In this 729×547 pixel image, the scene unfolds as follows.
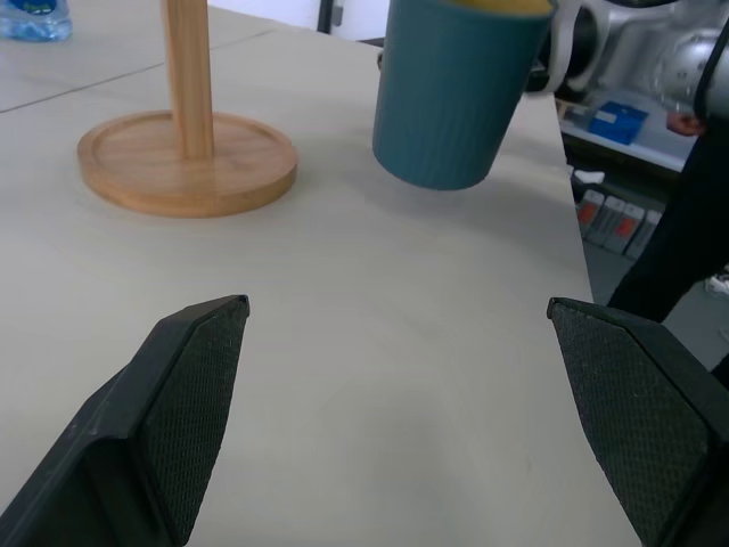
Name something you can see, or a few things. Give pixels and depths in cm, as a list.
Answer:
- mug (450, 91): 21.7 cm

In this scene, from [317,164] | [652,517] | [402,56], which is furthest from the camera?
[317,164]

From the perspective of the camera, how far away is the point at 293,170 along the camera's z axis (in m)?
0.283

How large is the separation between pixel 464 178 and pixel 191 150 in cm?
16.1

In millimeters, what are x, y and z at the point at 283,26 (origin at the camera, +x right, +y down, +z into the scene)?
(-119, -361, 645)

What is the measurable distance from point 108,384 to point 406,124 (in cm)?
20.3

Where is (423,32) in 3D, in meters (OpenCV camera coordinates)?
(0.027, -0.113, 0.207)

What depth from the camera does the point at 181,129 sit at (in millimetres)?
260

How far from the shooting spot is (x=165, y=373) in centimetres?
6.4

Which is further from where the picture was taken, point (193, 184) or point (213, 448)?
point (193, 184)

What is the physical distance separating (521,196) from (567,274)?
8.7cm

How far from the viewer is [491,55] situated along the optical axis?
0.206m

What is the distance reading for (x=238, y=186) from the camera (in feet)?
0.835

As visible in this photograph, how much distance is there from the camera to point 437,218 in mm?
285

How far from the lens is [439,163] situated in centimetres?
24.1

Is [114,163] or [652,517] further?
[114,163]

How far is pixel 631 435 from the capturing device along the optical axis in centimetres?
7.0

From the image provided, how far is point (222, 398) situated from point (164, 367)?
0.022m
